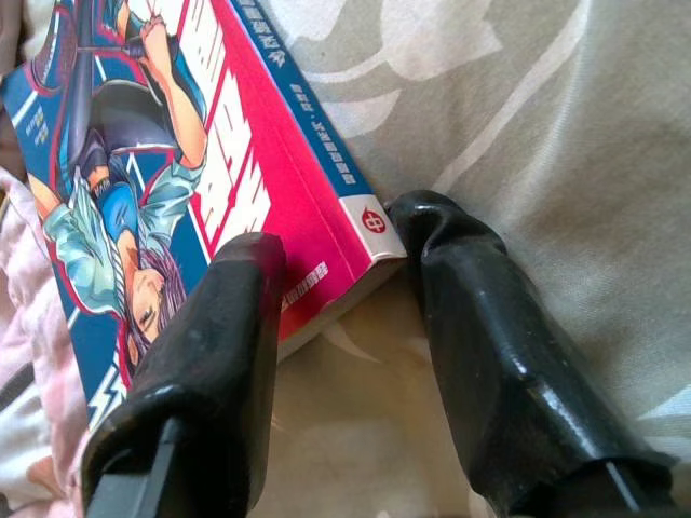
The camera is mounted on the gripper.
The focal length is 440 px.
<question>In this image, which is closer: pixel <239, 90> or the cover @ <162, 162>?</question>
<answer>Closer: pixel <239, 90></answer>
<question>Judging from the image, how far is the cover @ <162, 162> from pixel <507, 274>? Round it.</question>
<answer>About 5 inches.</answer>
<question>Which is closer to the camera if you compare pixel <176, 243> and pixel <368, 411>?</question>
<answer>The closer one is pixel <368, 411>.</answer>
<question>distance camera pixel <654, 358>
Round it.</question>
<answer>I'd say 3 inches.</answer>
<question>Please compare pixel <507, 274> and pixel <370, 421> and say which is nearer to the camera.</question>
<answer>Pixel <507, 274> is the nearer one.</answer>
